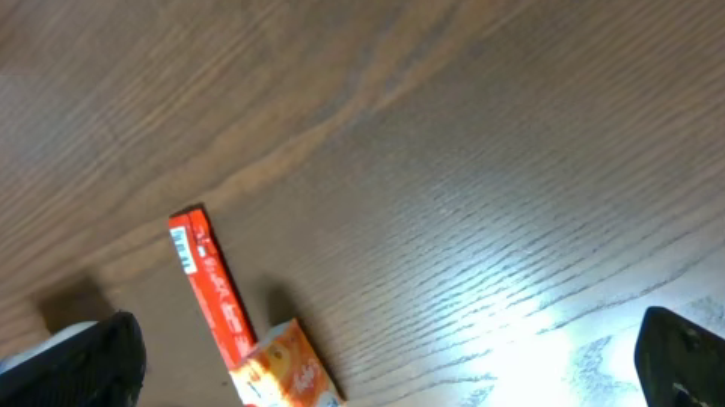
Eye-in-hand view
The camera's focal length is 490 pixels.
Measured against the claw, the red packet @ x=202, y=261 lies left.
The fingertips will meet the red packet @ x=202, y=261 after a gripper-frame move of 4.9 inches to the left, 4.8 inches down and 8.3 inches forward.
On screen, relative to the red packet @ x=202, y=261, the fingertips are lower.
